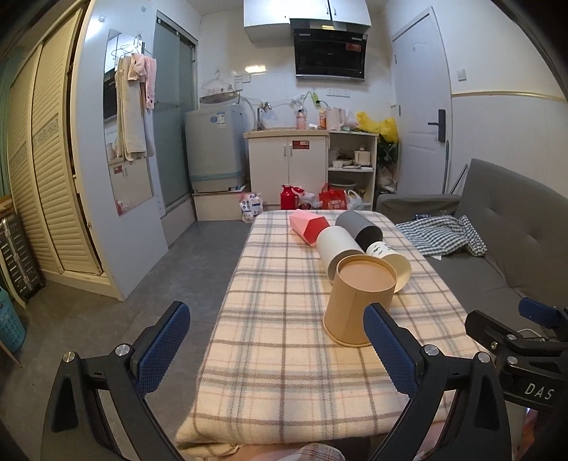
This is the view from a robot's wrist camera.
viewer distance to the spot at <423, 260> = 39.1 centimeters
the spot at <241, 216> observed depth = 201.9 centimeters
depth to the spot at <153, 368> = 6.4 centimeters
